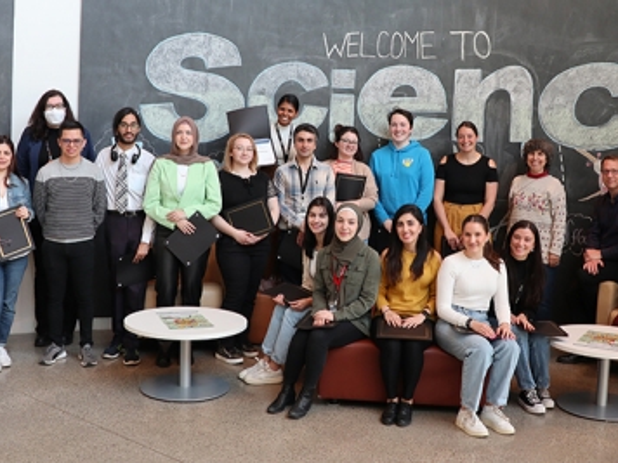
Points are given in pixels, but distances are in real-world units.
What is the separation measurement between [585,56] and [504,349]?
2992mm

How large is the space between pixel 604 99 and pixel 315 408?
3.45m

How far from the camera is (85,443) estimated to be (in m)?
4.60

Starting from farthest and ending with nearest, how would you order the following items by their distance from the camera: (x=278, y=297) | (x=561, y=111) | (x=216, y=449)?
(x=561, y=111)
(x=278, y=297)
(x=216, y=449)

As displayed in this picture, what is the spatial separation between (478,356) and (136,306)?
99.3 inches

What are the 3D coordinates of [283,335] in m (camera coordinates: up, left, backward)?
(-0.64, 0.15, -5.53)

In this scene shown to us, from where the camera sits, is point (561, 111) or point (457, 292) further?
point (561, 111)

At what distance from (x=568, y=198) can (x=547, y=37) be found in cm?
128

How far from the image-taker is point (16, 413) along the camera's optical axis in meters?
5.05

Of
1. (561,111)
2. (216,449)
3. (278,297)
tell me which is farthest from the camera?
(561,111)

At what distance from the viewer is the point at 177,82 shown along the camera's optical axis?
7242mm

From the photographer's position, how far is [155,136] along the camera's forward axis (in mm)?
7252

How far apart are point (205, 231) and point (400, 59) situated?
2.28 meters

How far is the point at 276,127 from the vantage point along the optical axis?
6929 millimetres

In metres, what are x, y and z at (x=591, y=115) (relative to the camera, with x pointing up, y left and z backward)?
(0.91, -2.20, -6.86)

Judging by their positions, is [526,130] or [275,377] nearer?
[275,377]

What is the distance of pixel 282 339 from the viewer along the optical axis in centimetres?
555

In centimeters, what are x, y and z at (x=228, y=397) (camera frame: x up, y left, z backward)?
(-100, 48, -541)

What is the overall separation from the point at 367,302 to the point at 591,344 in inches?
52.1

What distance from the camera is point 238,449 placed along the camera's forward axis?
4.53 meters

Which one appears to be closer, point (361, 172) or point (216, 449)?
point (216, 449)

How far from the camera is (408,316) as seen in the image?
17.1 ft

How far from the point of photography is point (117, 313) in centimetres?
627
